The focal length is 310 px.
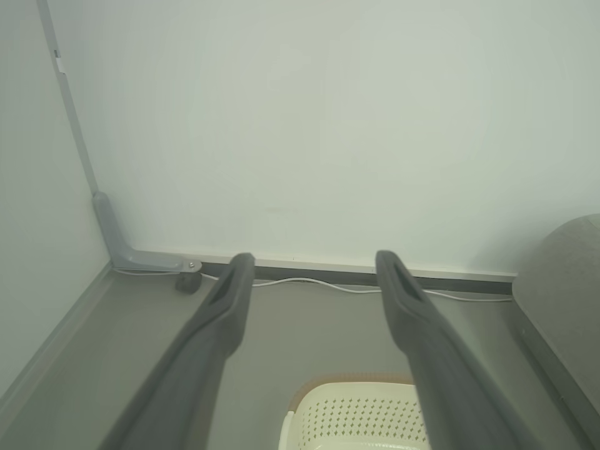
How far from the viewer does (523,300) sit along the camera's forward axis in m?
0.637

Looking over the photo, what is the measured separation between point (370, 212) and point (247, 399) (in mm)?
486

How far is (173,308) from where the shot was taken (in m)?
0.755

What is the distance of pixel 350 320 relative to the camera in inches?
29.25

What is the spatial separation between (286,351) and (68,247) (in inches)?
19.60

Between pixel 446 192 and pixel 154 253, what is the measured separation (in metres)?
0.743

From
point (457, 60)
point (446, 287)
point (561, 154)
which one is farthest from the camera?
point (446, 287)

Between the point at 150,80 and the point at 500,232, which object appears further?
the point at 500,232

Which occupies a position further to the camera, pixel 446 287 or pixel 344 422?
pixel 446 287

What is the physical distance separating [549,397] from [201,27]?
1004 millimetres

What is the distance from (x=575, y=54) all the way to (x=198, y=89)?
718mm

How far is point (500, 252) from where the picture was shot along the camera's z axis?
0.785 meters

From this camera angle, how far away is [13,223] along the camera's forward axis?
49.8cm

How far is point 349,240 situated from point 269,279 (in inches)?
9.83

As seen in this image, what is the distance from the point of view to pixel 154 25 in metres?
0.552

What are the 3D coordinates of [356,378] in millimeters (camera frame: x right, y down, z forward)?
(86, 232, 443)

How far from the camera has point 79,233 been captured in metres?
0.658

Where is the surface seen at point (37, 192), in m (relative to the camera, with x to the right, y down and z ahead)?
(-0.454, -0.057, 0.544)

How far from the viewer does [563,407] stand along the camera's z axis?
1.829ft

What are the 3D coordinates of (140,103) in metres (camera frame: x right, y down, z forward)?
(-0.313, -0.240, 0.624)

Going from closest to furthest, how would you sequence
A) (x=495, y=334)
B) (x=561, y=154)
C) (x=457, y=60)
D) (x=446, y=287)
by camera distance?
(x=457, y=60) → (x=561, y=154) → (x=495, y=334) → (x=446, y=287)

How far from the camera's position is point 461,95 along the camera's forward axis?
58.4 cm
